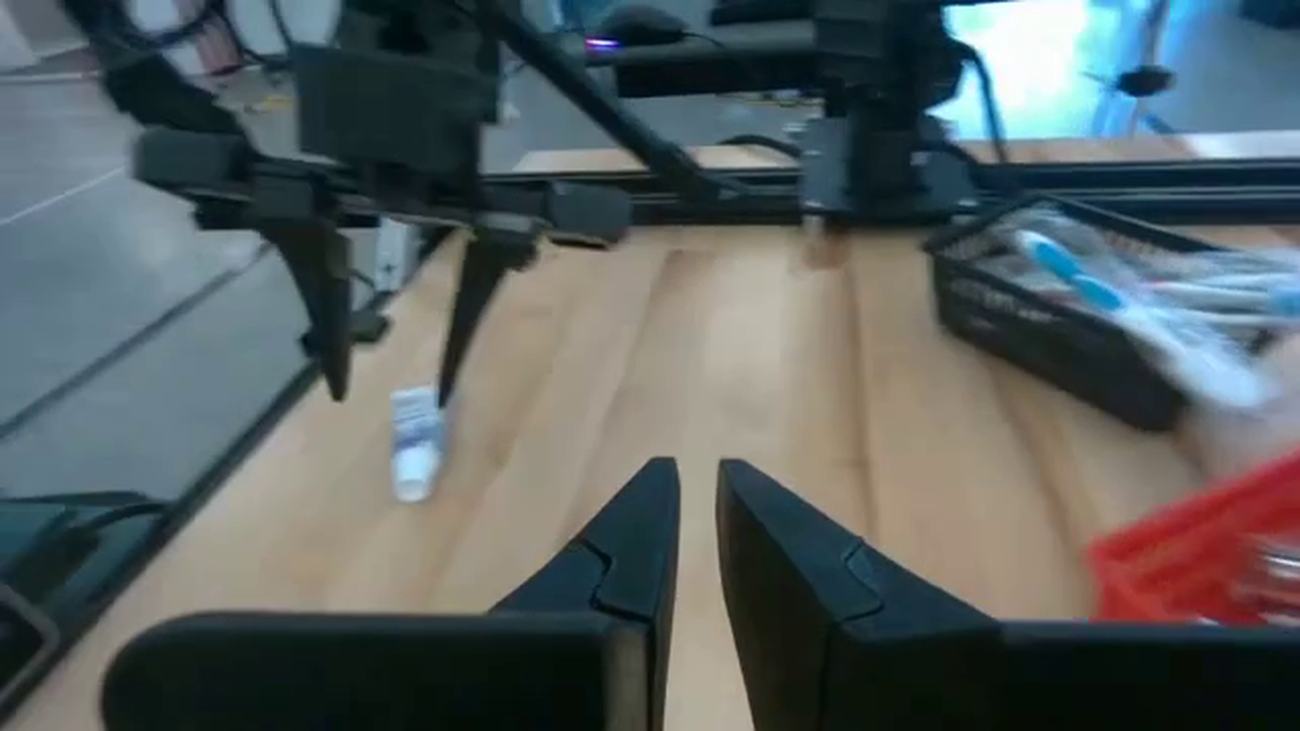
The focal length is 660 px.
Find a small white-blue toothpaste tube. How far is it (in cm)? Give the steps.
Position in the image: (417, 415)
Edges: (393, 444), (443, 444)
Span in the image = 443 − 393 = 50 px
Actual span ≈ 2.5 cm
Depth = focal length × actual span ÷ span in the image = 660 × 2.5 ÷ 50 = 33.0 cm
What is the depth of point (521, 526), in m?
0.305
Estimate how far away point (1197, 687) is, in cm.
3.5
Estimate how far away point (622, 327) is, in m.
0.429
